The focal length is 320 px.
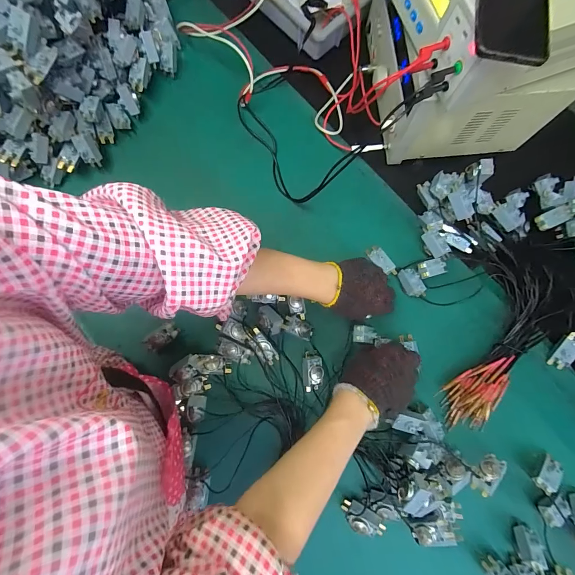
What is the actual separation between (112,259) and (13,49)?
1.495 feet

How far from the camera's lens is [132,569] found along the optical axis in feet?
0.698

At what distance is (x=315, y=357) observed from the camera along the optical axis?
0.530 meters

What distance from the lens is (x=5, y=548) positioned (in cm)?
16.1

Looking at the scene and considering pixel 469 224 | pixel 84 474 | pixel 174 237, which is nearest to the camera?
pixel 84 474

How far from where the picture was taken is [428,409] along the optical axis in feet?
1.731

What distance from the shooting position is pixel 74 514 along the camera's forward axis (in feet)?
0.584

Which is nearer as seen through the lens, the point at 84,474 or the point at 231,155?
the point at 84,474

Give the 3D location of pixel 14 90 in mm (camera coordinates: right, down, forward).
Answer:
(-386, -279, 457)

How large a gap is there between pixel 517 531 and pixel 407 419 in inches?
9.75

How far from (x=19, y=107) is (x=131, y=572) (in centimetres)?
64.1

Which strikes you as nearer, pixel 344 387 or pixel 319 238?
pixel 344 387

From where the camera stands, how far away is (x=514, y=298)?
551 millimetres

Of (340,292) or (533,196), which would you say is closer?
(340,292)

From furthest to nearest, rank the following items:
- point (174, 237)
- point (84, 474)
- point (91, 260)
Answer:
point (174, 237), point (91, 260), point (84, 474)

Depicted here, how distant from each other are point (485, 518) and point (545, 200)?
557mm

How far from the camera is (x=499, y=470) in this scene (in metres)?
0.460

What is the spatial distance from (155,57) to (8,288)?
23.27 inches

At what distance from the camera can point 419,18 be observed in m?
0.440

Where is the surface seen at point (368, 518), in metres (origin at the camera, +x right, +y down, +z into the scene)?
(0.121, 0.346, 0.483)

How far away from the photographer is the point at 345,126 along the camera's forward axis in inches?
24.60

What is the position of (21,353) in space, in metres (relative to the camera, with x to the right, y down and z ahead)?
(-0.161, 0.040, 0.195)

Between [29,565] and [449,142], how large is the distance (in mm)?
713
